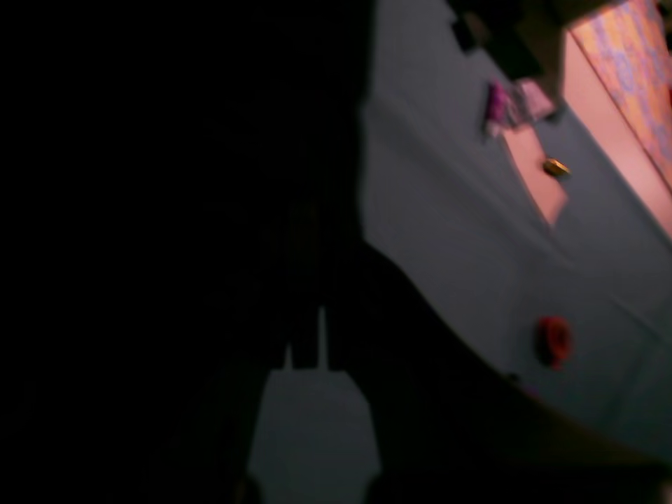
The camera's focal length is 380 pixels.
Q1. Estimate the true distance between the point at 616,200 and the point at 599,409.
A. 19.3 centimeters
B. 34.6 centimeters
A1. B.

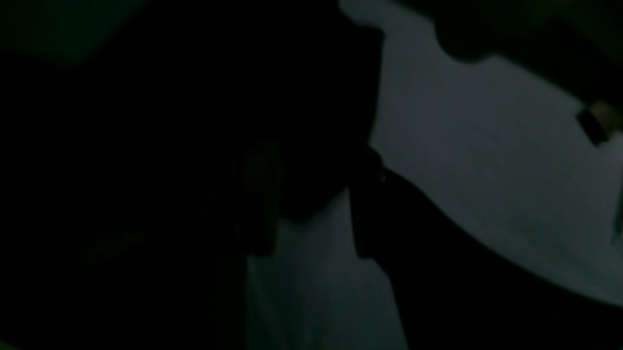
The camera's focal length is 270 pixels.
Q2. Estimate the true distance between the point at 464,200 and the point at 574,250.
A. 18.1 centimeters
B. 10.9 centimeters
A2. B.

